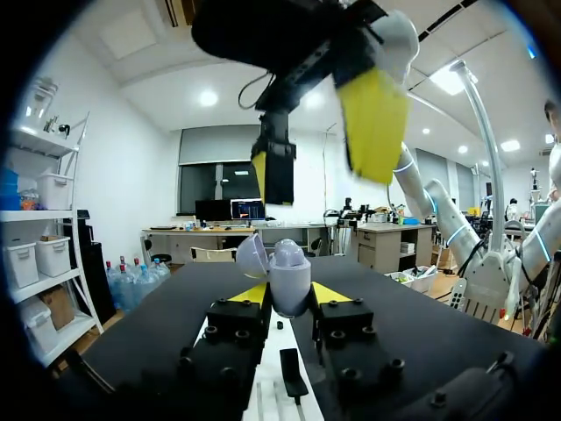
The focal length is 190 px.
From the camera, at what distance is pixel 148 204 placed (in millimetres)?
2230

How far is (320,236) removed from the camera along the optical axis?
286.9cm

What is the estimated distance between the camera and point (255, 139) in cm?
302.2

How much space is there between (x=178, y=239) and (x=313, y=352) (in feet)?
10.053

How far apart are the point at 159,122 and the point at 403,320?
3.569 metres

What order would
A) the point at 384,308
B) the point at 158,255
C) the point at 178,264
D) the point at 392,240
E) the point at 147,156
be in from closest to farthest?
the point at 384,308, the point at 392,240, the point at 158,255, the point at 147,156, the point at 178,264

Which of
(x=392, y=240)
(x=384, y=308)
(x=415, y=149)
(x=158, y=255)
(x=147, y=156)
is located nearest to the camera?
(x=384, y=308)

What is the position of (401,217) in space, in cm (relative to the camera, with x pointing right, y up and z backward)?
(146.4, -4.8, -210.2)

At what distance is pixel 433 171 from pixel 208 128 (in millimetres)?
5291

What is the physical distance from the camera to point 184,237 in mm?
2659

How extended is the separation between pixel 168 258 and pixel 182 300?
2.123 meters

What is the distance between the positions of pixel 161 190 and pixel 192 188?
58.2cm

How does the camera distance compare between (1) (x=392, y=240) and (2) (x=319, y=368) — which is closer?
(2) (x=319, y=368)

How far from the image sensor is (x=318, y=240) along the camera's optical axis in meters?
2.109

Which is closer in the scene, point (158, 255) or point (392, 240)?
point (392, 240)

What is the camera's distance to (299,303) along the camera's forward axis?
103 millimetres

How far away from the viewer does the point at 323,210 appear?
3109 millimetres

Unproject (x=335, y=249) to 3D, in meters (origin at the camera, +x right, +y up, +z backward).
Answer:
(0.716, -0.546, -2.771)

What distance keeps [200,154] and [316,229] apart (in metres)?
2.379

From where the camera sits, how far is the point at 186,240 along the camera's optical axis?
8.746ft

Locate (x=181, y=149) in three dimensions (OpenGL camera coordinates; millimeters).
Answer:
(-1954, 1181, -2814)

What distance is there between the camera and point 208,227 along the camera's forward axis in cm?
235.6

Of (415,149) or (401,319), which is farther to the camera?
(415,149)
